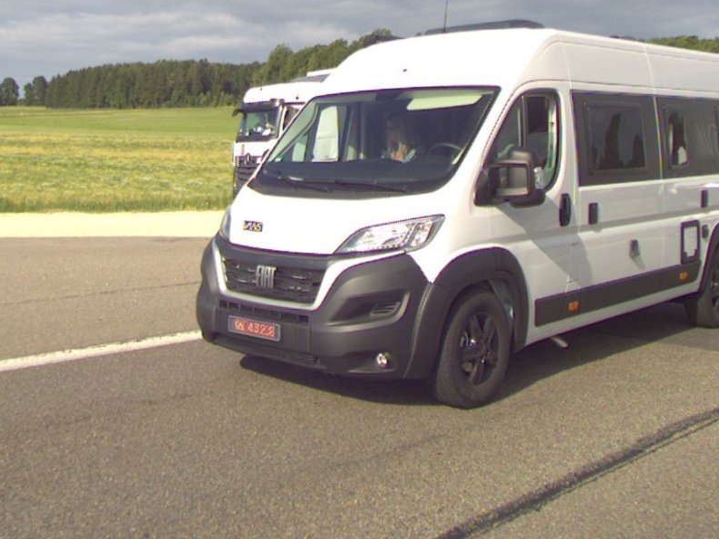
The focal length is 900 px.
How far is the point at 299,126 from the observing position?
701 cm

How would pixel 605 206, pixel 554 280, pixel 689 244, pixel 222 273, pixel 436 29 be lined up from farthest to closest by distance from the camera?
pixel 689 244 > pixel 436 29 > pixel 605 206 > pixel 554 280 > pixel 222 273

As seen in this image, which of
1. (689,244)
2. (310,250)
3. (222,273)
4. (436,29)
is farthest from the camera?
(689,244)

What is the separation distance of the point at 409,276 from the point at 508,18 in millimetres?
2625

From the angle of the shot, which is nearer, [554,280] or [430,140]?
[554,280]

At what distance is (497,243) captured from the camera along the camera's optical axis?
5.94 metres

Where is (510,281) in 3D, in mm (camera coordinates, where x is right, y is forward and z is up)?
(951, 6137, -59)

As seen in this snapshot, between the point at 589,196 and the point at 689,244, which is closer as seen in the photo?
the point at 589,196

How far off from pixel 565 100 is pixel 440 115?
2286mm

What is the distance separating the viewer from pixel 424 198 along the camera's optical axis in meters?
5.60

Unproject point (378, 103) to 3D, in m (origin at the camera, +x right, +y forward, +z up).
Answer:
(0.16, 7.82, 1.38)

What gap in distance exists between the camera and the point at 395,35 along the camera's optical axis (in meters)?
7.65

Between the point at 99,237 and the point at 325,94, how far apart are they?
33.0 ft

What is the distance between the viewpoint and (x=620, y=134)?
7598 millimetres

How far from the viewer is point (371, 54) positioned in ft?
23.3

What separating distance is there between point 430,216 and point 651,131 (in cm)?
287

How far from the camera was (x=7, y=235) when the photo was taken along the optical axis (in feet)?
52.8

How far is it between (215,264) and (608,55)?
3.38 meters

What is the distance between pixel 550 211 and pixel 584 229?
1.66 feet

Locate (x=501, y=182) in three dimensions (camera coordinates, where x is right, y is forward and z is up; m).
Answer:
(0.94, 6.28, 0.57)

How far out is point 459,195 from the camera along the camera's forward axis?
223 inches

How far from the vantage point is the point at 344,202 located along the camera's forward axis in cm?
573

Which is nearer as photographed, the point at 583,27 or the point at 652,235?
the point at 583,27
